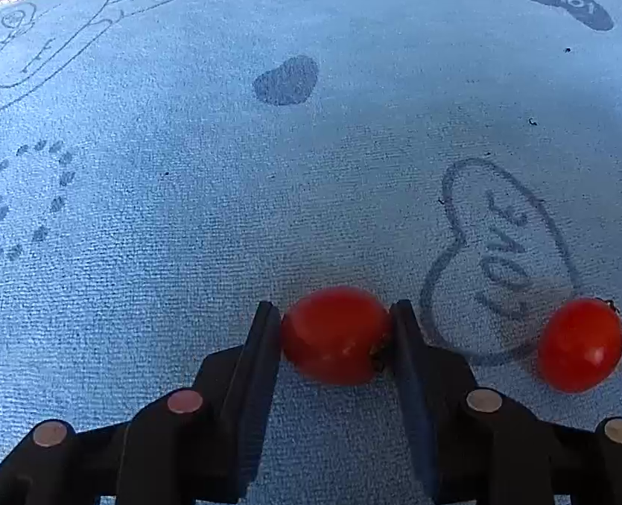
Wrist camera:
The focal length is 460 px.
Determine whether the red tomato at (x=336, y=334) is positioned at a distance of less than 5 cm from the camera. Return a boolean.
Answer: False
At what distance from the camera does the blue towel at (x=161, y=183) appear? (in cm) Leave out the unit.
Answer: 16.9
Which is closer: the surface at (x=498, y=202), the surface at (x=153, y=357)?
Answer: surface at (x=153, y=357)
